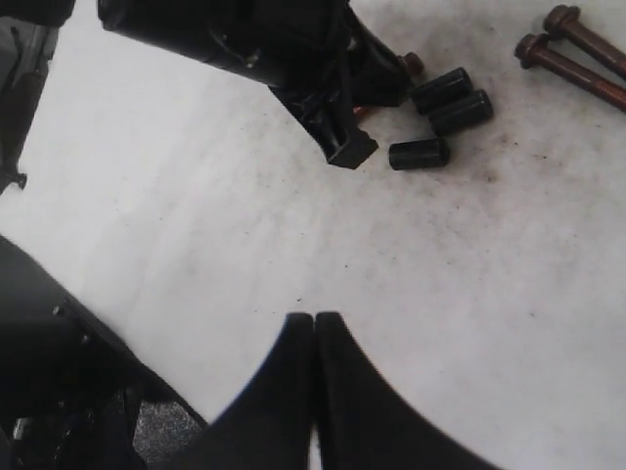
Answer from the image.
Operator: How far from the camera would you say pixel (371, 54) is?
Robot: The camera is 26.1 centimetres from pixel (371, 54).
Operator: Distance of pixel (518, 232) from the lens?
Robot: I'd estimate 26.8 centimetres.
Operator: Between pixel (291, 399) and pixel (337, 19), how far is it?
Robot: Approximately 21.0 centimetres.
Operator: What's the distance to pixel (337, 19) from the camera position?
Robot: I'd estimate 24.4 centimetres.
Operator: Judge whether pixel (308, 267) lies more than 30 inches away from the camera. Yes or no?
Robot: No
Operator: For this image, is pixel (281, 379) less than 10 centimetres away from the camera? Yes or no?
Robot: Yes
